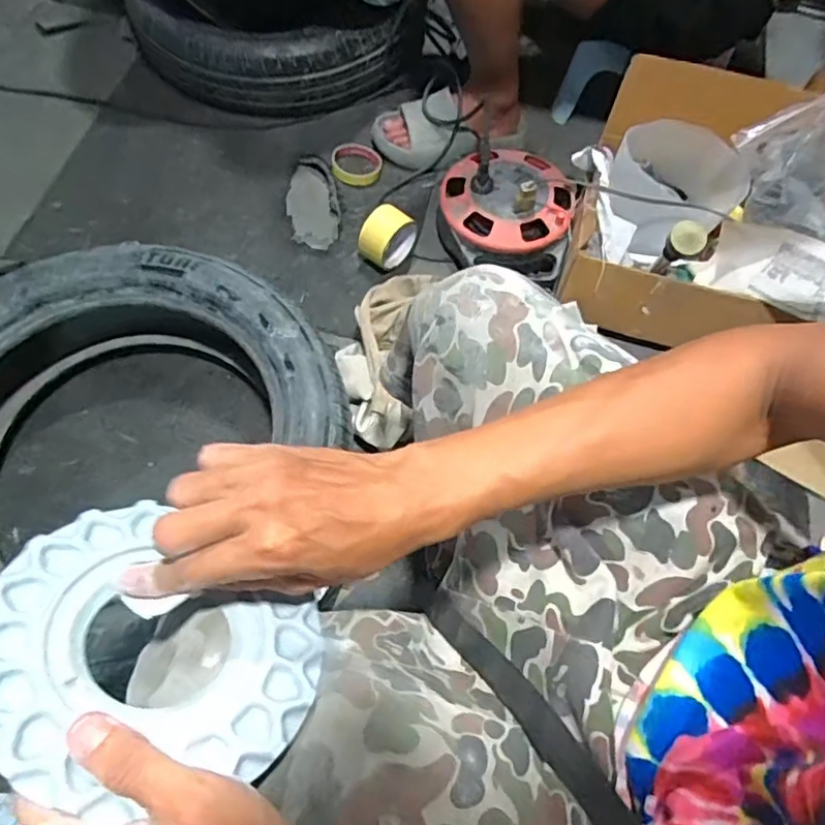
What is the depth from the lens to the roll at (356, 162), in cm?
105.7
